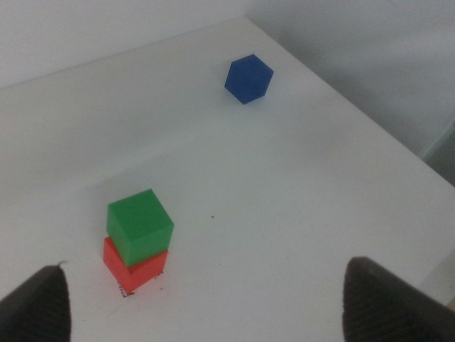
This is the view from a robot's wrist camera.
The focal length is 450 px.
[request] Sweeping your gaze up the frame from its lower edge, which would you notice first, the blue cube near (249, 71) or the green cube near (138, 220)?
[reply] The green cube
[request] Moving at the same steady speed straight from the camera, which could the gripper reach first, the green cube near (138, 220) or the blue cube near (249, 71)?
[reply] The green cube
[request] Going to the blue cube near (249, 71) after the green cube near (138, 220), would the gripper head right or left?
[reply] Right
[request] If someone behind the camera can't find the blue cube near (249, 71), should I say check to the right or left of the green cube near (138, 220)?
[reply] Right
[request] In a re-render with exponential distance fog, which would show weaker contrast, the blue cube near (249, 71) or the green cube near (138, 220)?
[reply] The blue cube
